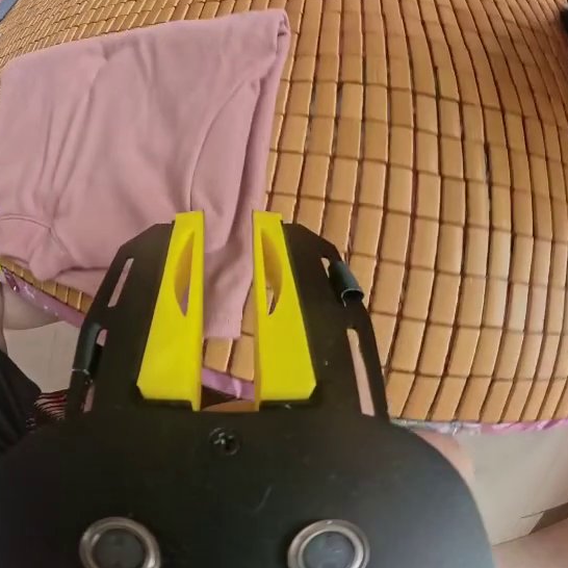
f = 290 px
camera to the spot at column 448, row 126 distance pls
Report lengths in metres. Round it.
roughly 0.27 metres
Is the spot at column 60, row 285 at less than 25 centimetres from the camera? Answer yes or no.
no
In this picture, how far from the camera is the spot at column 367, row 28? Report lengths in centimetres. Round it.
roughly 28 centimetres
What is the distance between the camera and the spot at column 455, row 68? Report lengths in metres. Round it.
roughly 0.27 metres
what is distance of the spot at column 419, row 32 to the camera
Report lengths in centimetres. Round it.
roughly 27 centimetres
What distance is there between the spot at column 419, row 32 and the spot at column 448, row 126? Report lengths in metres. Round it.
roughly 0.15 metres
